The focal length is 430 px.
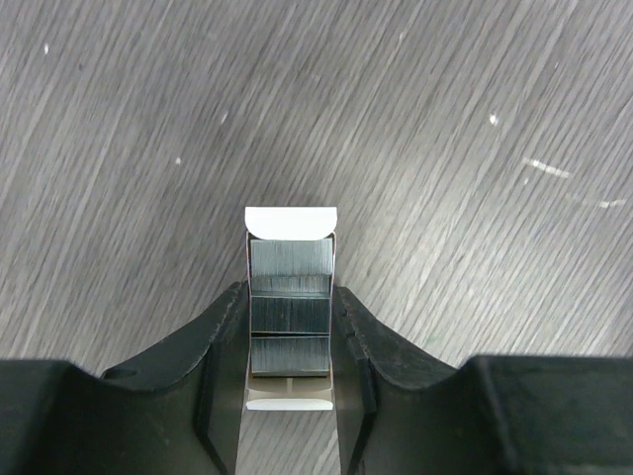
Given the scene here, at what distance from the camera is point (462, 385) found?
3.8 centimetres

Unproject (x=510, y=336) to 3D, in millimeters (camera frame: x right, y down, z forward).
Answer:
(69, 35, 154)

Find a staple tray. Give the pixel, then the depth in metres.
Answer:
(292,259), 0.136 metres

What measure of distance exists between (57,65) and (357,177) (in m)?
0.106

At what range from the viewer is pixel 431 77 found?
0.462 feet

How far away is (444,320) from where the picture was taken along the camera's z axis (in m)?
0.153

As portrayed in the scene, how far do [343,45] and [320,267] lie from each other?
0.237 ft

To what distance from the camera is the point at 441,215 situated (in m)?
0.147

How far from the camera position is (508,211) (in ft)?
0.485

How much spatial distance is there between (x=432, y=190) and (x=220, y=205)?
0.072 metres

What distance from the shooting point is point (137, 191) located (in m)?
0.143

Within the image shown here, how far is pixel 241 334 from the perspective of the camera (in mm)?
111

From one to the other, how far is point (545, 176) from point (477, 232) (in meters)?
0.029

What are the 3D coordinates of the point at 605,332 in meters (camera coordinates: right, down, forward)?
(0.102, 0.034, 0.155)

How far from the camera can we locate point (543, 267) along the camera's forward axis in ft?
0.495
